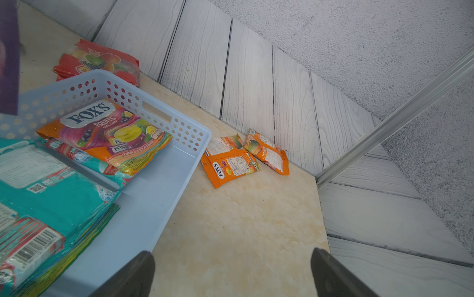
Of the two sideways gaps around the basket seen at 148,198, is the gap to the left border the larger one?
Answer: no
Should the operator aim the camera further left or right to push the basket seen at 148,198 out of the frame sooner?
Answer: right
